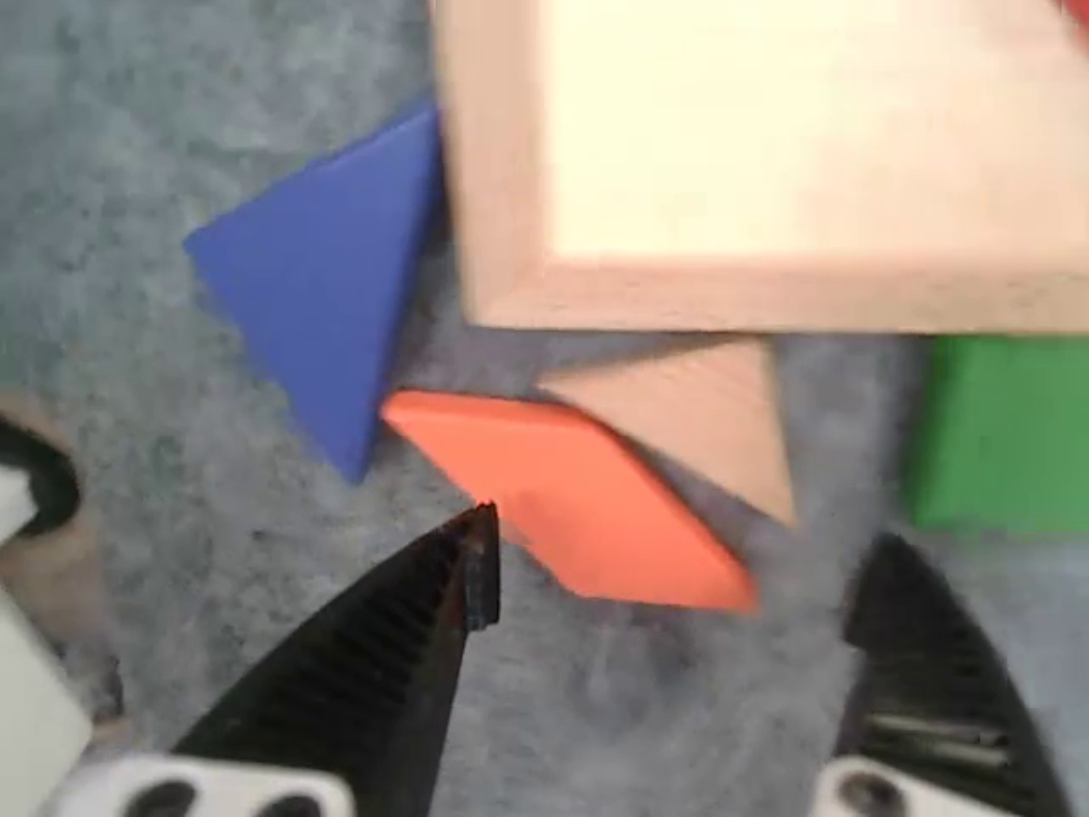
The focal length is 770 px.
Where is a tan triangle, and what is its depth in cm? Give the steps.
Pixel: (698, 417)
Edges: (665, 455), (732, 336)
Size in the image = √((732 - 665)² + (455 - 336)²) = 137 px
Physical size ≈ 2.3 cm
Distance = focal length × physical size / size in the image = 770 × 2.3 / 137 = 12.9 cm
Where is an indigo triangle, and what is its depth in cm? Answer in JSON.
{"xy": [332, 274], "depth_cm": 11.7}
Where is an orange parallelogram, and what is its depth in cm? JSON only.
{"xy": [579, 501], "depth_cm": 13.4}
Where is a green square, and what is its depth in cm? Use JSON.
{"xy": [1004, 434], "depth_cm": 12.5}
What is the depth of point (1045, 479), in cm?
12.9
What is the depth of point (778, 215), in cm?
11.6
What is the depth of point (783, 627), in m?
0.158
